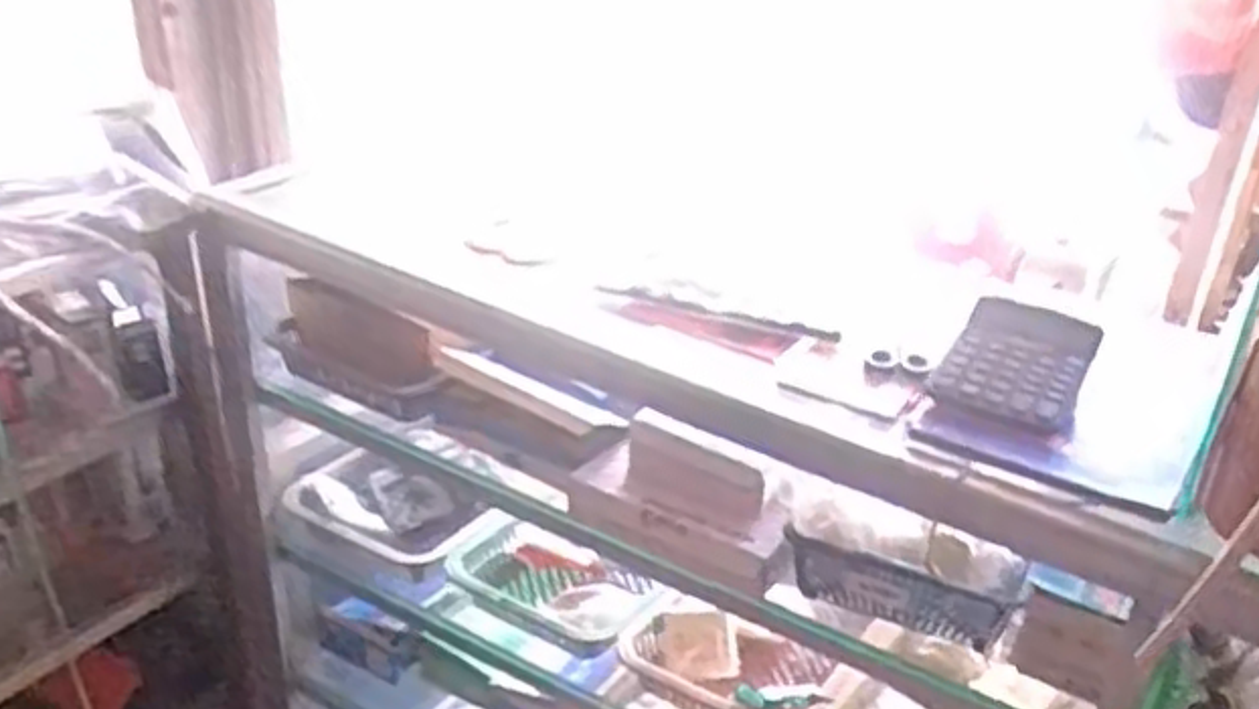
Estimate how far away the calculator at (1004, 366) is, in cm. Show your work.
Edges: (930, 375), (1073, 422)
Physical span ≈ 12.8 cm
Apparent span = √((1073 − 930)² + (422 − 375)²) = 151 px
Focal length ≈ 1250 px
Distance = focal length × physical span ÷ apparent span = 1250 × 12.8 ÷ 151 = 106.0 cm
